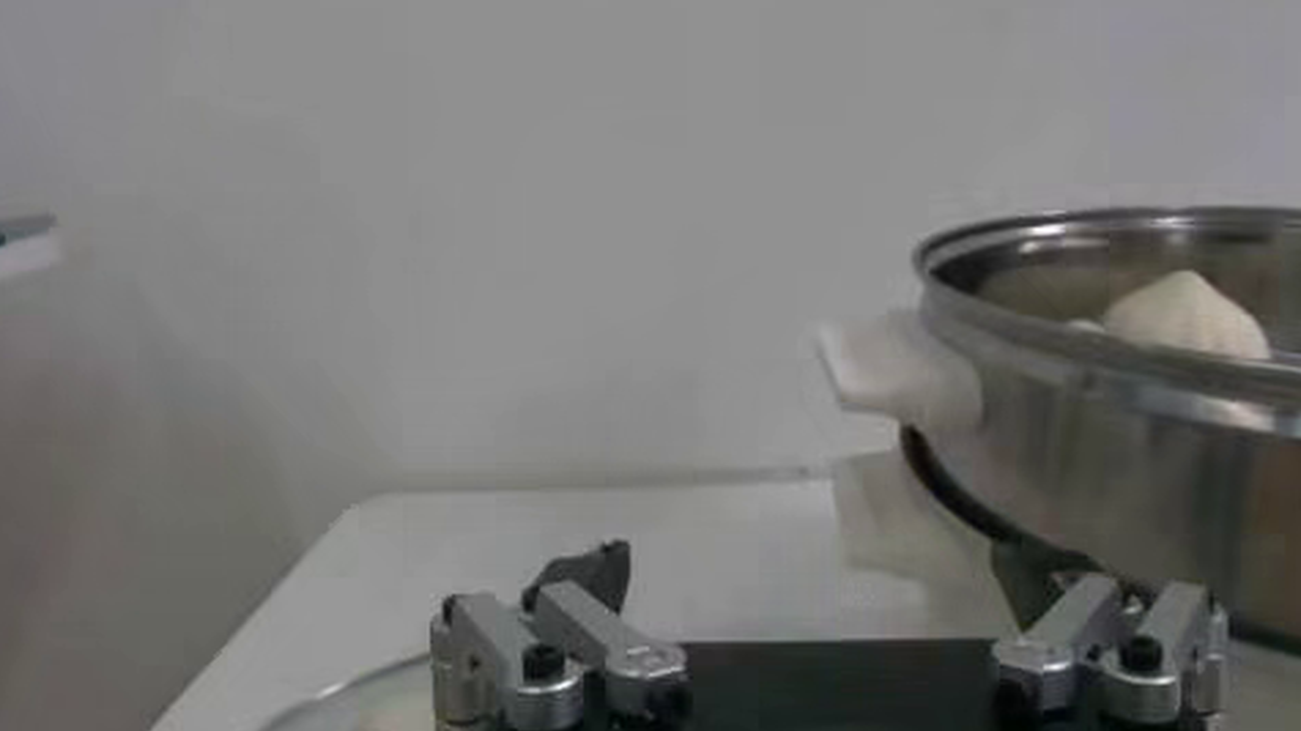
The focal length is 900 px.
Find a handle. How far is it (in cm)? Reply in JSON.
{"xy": [902, 376], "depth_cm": 28.8}
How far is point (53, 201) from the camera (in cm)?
60.0
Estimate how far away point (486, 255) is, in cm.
62.4
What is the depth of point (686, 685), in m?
0.159
